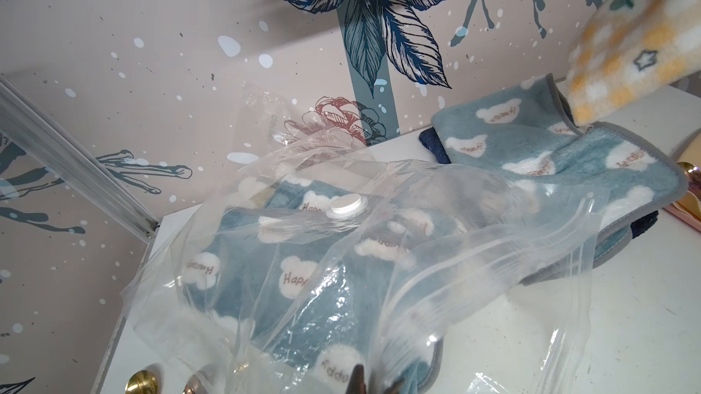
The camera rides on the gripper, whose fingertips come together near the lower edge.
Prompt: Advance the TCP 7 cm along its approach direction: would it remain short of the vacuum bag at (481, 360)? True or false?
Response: True.

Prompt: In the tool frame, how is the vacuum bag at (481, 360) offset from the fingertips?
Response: Right: 130 mm, down: 178 mm, forward: 140 mm.

